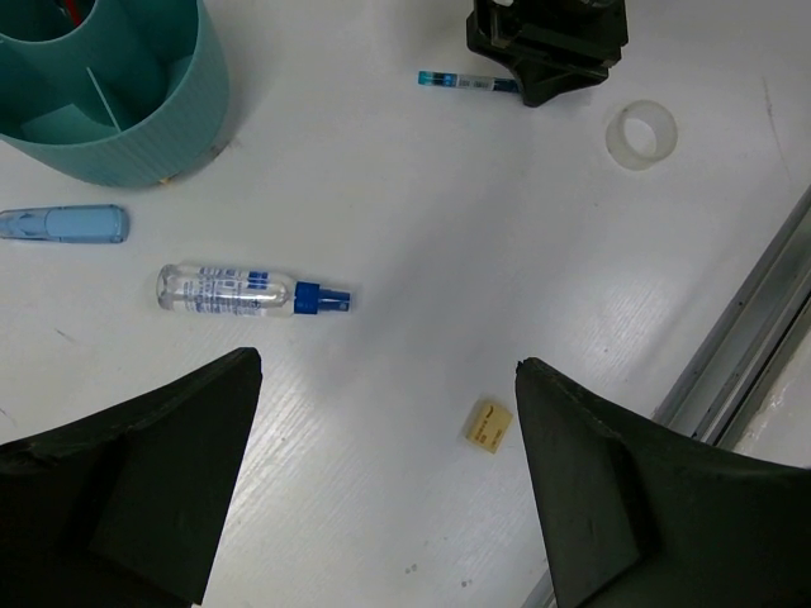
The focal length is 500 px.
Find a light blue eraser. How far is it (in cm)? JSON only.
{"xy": [63, 224], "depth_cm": 34.1}
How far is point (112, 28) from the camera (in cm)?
27.0
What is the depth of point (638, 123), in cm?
39.4
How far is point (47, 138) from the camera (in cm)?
33.8
